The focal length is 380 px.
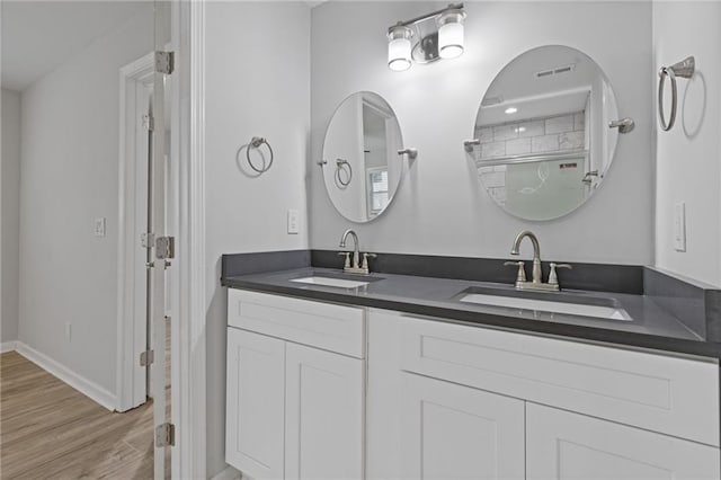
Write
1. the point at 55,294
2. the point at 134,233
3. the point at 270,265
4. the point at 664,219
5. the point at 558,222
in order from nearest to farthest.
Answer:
the point at 664,219 < the point at 558,222 < the point at 270,265 < the point at 134,233 < the point at 55,294

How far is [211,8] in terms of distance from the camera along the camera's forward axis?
1569 millimetres

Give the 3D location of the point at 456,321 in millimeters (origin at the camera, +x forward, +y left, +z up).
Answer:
(1062, -270, -229)

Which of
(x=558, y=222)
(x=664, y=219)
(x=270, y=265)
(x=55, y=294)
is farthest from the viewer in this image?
(x=55, y=294)

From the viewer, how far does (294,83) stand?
6.72 ft

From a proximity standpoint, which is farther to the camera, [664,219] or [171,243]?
[171,243]

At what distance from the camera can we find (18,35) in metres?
2.58

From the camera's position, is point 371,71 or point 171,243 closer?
point 171,243

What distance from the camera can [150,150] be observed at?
95.8 inches

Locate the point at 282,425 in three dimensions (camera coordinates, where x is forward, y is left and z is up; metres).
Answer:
(1.42, 0.29, -0.69)

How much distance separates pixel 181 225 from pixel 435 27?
4.67ft

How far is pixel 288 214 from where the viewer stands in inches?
78.2

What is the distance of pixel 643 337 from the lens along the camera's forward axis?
0.81 meters

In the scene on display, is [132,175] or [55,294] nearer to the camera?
[132,175]

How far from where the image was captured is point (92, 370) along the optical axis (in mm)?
2516

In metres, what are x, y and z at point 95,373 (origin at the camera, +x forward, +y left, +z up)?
(2.49, 1.74, -0.88)

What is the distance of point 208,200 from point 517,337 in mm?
1265

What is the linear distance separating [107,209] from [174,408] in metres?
1.52

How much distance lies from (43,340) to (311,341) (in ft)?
9.90

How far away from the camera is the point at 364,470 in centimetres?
122

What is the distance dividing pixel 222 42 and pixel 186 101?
13.1 inches

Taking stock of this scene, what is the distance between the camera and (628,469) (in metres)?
0.83

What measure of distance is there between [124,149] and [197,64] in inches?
44.1
